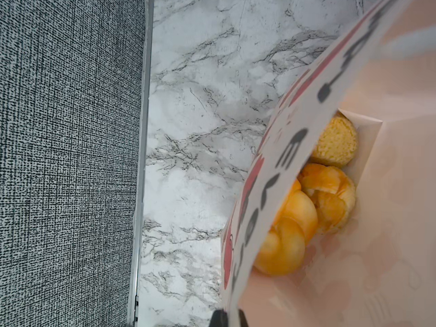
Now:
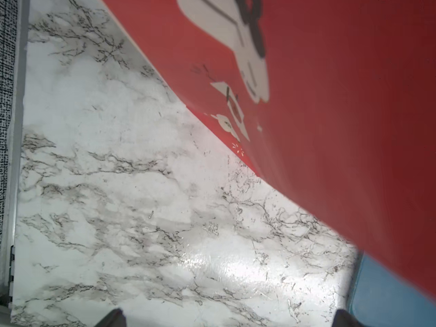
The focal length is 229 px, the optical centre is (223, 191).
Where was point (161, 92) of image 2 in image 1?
[223, 182]
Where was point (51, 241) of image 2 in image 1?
[159, 291]
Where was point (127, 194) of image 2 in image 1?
[206, 255]
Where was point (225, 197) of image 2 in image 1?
hidden
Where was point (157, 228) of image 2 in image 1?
hidden
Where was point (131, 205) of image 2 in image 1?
[209, 263]
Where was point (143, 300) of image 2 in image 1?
out of view
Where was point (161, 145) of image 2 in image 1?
[225, 218]
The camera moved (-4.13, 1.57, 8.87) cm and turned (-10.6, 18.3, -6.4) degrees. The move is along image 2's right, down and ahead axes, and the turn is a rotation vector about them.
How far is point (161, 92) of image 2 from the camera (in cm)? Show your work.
In image 1: (223, 182)
Lens distortion: small, but non-square pixels can throw off triangulation
Depth ≈ 24.8 cm
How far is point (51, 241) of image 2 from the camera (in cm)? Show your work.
In image 1: (159, 291)
Lens distortion: small, but non-square pixels can throw off triangulation
Depth ≈ 27.6 cm
